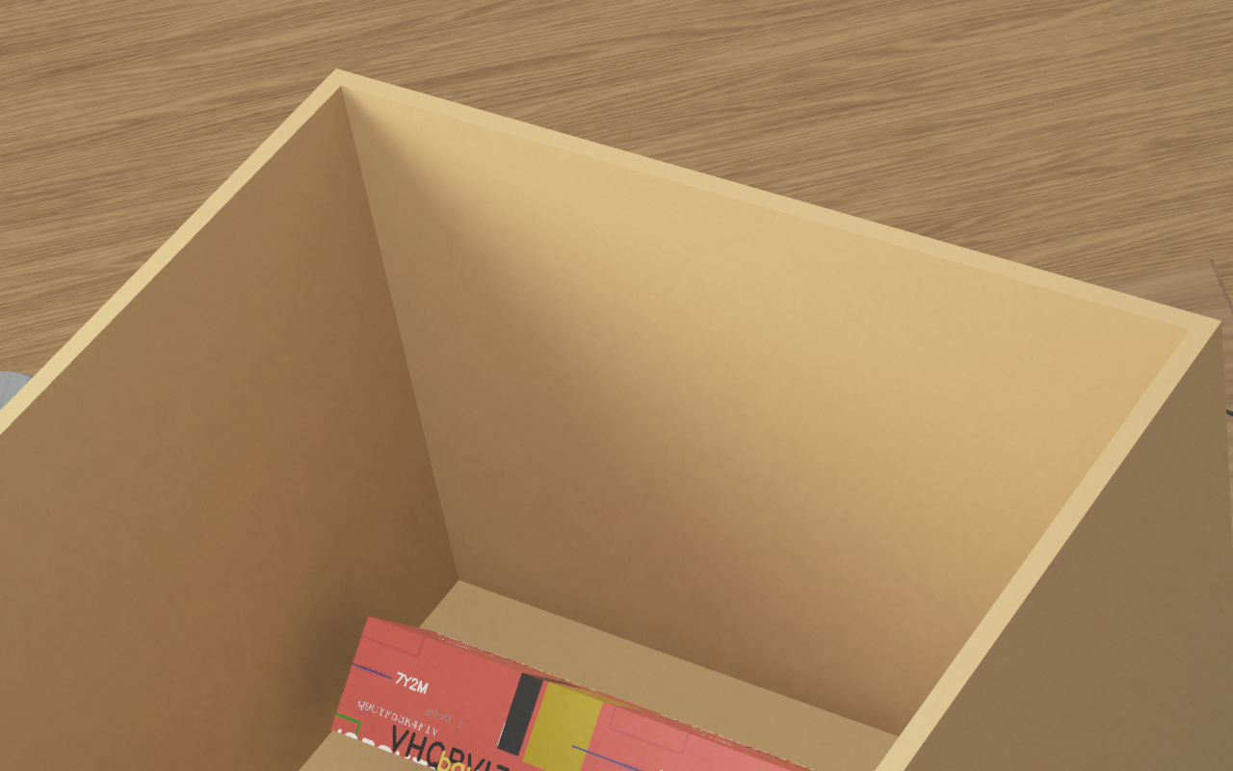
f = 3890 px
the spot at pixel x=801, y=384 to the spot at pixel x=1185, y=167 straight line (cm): 161.0
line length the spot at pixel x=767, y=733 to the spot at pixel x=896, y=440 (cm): 14.8
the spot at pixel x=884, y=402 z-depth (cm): 115.1
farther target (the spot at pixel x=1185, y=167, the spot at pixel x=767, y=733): spot at pixel x=1185, y=167
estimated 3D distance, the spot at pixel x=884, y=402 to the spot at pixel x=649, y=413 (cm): 9.6
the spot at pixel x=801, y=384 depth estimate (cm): 116.7
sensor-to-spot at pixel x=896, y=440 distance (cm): 116.0
